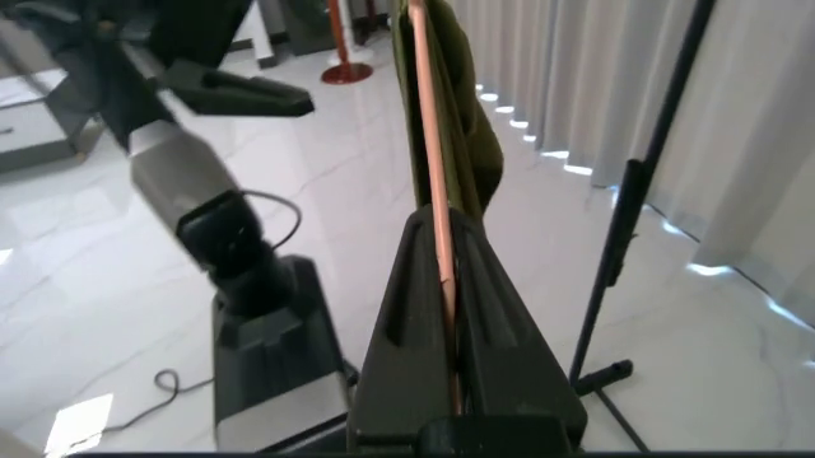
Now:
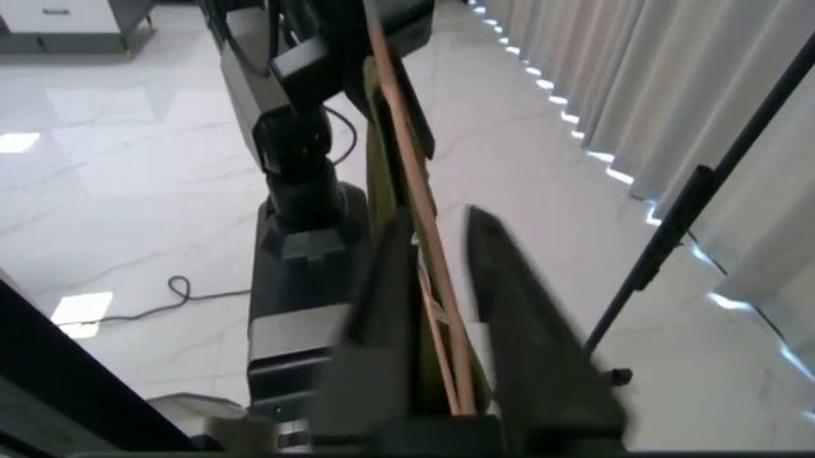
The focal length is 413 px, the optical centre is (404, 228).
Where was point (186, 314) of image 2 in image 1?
[178, 409]
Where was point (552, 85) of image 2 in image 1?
[495, 97]
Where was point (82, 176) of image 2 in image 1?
[51, 289]
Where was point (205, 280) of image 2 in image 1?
[192, 368]
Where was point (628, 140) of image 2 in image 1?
[576, 134]
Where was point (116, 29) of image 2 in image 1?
[62, 136]
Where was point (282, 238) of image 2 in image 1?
[236, 330]
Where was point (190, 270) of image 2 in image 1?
[176, 360]
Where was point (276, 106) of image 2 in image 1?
[192, 207]
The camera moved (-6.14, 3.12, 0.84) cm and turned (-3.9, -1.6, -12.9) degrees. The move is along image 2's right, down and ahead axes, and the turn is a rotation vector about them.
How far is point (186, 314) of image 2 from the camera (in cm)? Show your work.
Match in image 1: (178, 409)
Lens distortion: small
Without the rotation = (178, 409) rotated by (3.9, 1.6, 12.9) degrees = (167, 323)
Shift in x = 167 - 186 = -19 px
Pixels from centre = 167 - 404 = -237 px
Depth = (focal length * move right - pixels from centre * move ahead) / shift = (413 * (-6.14) - (-237) * 0.84) / (-19) = (-2535.82 - (-199.08)) / (-19) = -2336.74 / (-19) = 123.0 cm
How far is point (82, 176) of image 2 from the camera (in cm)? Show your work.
Match in image 1: (51, 289)
Lens distortion: small
Without the rotation = (51, 289) rotated by (3.9, 1.6, 12.9) degrees = (69, 183)
Shift in x = 69 - 82 = -13 px
Pixels from centre = 69 - 404 = -335 px
Depth = (focal length * move right - pixels from centre * move ahead) / shift = (413 * (-6.14) - (-335) * 0.84) / (-13) = (-2535.82 - (-281.4)) / (-13) = -2254.42 / (-13) = 173.4 cm
